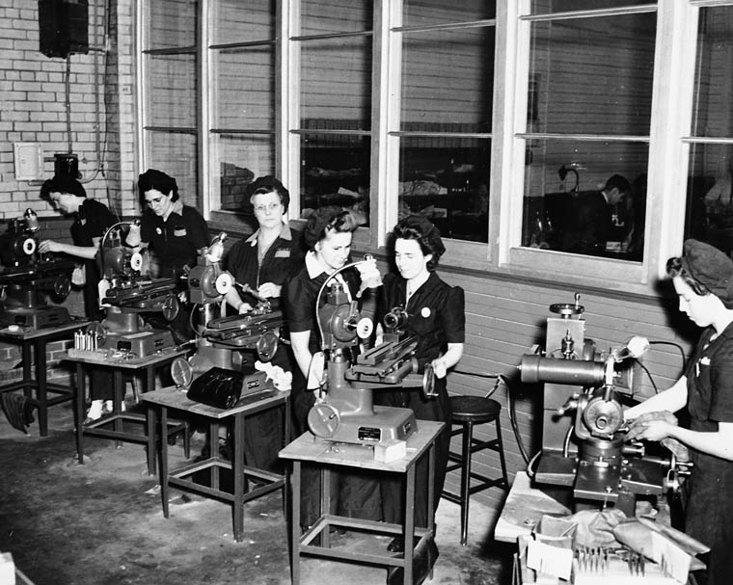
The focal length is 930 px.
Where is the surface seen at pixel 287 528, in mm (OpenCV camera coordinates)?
(-414, 1244, 4918)

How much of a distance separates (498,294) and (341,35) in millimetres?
1964

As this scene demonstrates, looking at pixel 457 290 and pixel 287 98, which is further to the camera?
pixel 287 98

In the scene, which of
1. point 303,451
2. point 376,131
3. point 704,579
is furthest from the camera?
point 376,131

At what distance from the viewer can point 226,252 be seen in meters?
6.42

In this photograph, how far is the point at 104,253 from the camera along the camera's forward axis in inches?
225

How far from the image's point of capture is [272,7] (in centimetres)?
662

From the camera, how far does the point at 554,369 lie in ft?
11.0

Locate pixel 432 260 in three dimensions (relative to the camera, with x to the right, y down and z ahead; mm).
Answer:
(319, -154, 4512)

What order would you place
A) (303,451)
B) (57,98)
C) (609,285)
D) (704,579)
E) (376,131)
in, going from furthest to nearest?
(57,98) > (376,131) > (609,285) > (303,451) > (704,579)

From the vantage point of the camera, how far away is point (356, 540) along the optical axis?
4848mm

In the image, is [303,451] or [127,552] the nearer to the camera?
[303,451]

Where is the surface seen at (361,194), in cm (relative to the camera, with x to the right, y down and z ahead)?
(-3, -63, 596)

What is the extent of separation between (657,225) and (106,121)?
16.2 ft

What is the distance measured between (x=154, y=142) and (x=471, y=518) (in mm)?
4150

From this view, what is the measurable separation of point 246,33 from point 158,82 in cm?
112

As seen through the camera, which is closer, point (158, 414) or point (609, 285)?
point (609, 285)

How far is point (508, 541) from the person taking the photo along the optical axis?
312cm

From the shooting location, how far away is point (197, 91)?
23.2 ft

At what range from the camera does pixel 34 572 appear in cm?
448

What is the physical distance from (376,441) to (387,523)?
27.2 inches

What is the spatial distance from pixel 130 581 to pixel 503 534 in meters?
2.11

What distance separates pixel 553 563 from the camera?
2830mm
